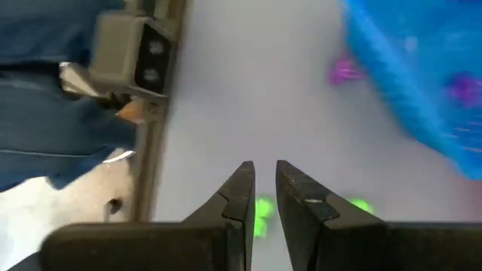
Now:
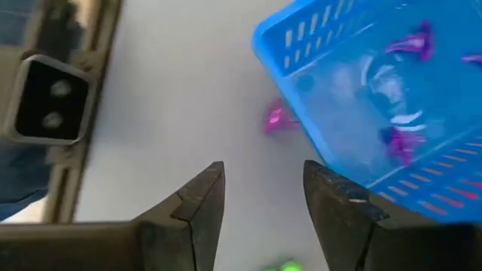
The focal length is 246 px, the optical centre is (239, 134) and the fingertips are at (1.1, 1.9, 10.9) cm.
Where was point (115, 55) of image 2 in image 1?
[192, 21]
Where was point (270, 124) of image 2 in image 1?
[336, 77]
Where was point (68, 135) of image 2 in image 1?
[159, 90]
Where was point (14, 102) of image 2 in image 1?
[131, 56]
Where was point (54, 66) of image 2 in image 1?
[154, 28]
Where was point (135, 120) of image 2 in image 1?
[209, 79]
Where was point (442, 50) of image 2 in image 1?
out of view
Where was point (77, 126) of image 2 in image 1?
[162, 84]
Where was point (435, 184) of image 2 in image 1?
out of view
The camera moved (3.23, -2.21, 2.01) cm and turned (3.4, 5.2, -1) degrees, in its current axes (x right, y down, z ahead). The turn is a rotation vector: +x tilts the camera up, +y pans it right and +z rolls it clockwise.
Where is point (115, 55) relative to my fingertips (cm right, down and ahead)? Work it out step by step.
Match in image 1: (192, 21)
Lens distortion: small
Without the rotation = (192, 21) rotated by (-3.4, -5.2, 1) degrees = (172, 35)
Disparity in x = 172 - 115 = 57 px
Pixels from centre = 172 - 239 = -67 px
Depth = (focal length * move right - pixels from centre * move ahead) / disparity = (246 * 3.23 - (-67) * 2.01) / 57 = (794.58 - (-134.67)) / 57 = 929.25 / 57 = 16.3 cm
Right of the camera = (x - centre x) * depth / focal length = (115 - 239) * 16.3 / 246 = -8.2 cm
Down from the camera = (y - centre y) * depth / focal length = (55 - 134) * 16.3 / 246 = -5.2 cm
From the fingertips = (right, down, depth) - fingertips = (-8.2, -5.2, 16.3) - (1.1, 1.9, 10.9) = (-9.3, -7.1, 5.4) cm
Would closing now pinch that exact spot? no
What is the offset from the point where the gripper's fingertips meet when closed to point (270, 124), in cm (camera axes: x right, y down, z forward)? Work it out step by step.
Match in image 1: (336, 77)
Lens distortion: small
Without the rotation = (336, 77) rotated by (-3.4, -5.2, 1) degrees = (311, 95)
Disparity in x = 311 - 270 = 41 px
Pixels from centre = 311 - 239 = 72 px
Depth = (focal length * move right - pixels from centre * move ahead) / disparity = (246 * 3.23 - 72 * 2.01) / 41 = (794.58 - 144.72) / 41 = 649.86 / 41 = 15.9 cm
Right of the camera = (x - centre x) * depth / focal length = (270 - 239) * 15.9 / 246 = 2.0 cm
Down from the camera = (y - centre y) * depth / focal length = (124 - 134) * 15.9 / 246 = -0.6 cm
From the fingertips = (right, down, depth) - fingertips = (2.0, -0.6, 15.9) - (1.1, 1.9, 10.9) = (0.9, -2.5, 5.0) cm
Would closing now pinch that exact spot? no
